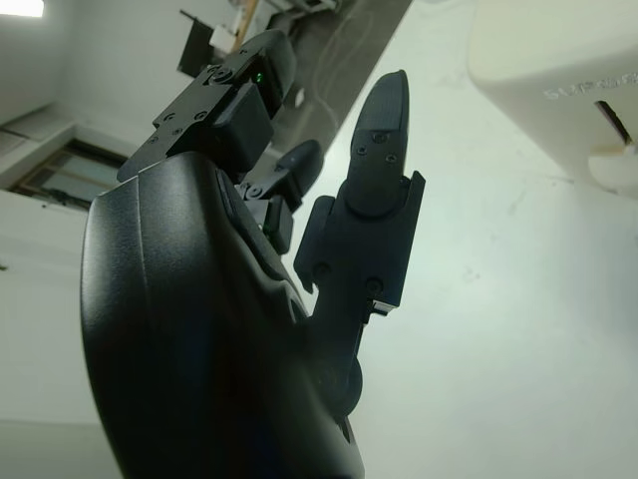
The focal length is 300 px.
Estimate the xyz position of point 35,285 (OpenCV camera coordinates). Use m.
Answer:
(-1.470, 0.288, 1.553)

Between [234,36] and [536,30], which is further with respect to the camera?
[234,36]

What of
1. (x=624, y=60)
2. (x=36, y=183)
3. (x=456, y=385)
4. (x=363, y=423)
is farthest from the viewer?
(x=36, y=183)

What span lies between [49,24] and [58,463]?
3.655 meters

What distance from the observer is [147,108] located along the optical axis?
11.254ft

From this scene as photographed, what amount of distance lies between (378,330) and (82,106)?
433.7 cm

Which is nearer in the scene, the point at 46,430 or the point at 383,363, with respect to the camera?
the point at 383,363

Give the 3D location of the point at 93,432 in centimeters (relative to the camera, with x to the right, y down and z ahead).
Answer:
(-86.6, 79.6, 115.2)

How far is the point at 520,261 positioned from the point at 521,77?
165 millimetres

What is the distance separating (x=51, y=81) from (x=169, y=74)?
1256 millimetres

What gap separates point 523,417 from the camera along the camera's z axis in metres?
0.209

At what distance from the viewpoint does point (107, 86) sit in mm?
3271

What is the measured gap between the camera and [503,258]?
0.824 feet

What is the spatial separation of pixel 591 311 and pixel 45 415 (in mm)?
1690

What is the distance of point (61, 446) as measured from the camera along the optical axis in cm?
107.4

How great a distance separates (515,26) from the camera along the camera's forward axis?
0.132 metres

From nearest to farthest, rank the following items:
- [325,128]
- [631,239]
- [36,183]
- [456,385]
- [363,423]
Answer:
[631,239] → [456,385] → [363,423] → [325,128] → [36,183]

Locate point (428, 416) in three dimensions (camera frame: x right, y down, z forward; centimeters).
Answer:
(10.6, 16.7, 26.7)

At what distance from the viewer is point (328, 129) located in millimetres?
2140

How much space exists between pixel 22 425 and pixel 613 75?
1.741 metres

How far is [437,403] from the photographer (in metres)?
0.264

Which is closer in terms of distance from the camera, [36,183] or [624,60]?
[624,60]

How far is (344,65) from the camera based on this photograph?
221.0cm
